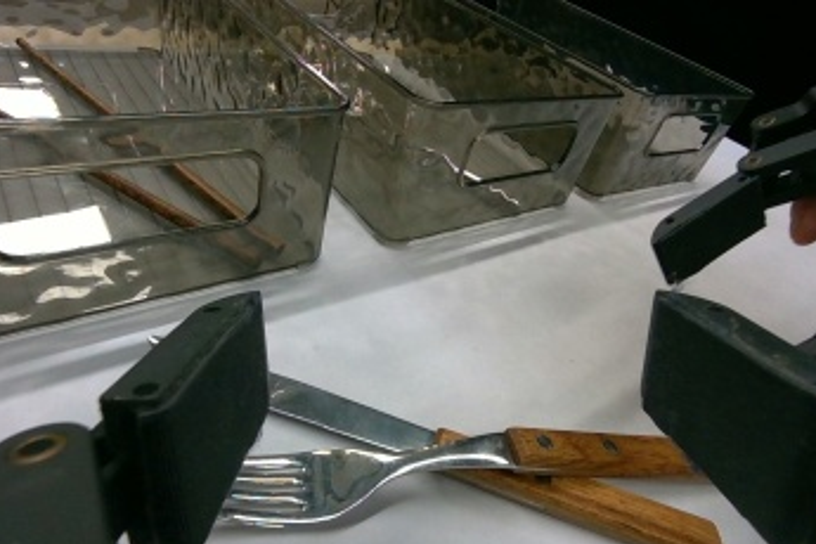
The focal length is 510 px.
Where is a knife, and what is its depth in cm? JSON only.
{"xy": [587, 502], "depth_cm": 16.2}
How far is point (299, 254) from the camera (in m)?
0.223
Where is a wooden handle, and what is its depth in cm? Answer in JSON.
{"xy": [675, 535], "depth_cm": 15.9}
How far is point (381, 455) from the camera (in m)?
0.166
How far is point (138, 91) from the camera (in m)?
0.321
